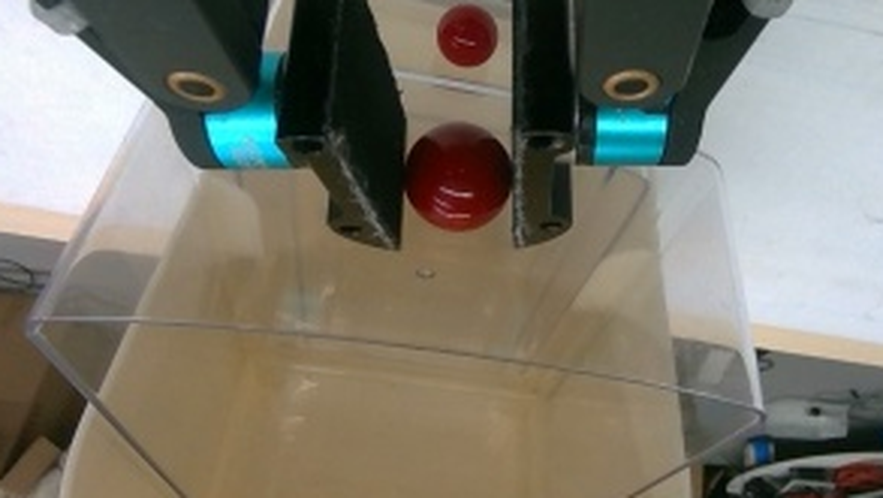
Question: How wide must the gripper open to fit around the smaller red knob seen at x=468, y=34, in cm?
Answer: Roughly 1.6 centimetres.

